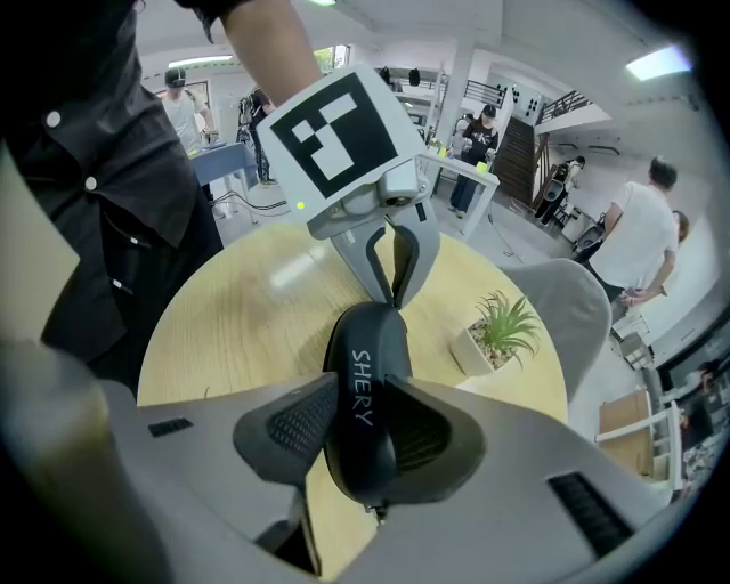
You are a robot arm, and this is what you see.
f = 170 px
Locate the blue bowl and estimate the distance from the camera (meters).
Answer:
I don't see any blue bowl in this image.
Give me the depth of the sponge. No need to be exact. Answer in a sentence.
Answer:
I don't see a sponge.
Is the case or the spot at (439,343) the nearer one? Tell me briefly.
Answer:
the case
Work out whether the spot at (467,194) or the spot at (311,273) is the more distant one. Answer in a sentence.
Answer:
The spot at (467,194) is further.
